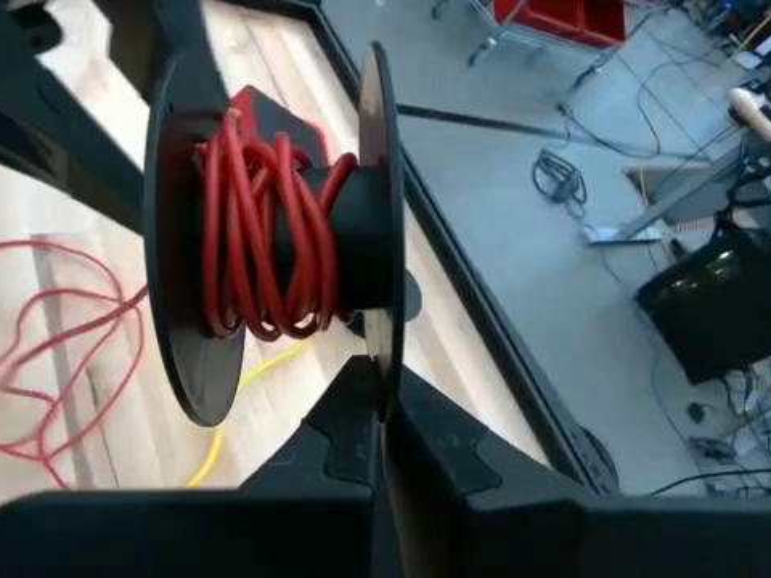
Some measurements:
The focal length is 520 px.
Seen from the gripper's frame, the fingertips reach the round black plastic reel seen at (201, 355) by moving 3.5 cm to the left, 0.9 cm up and 0.7 cm back.
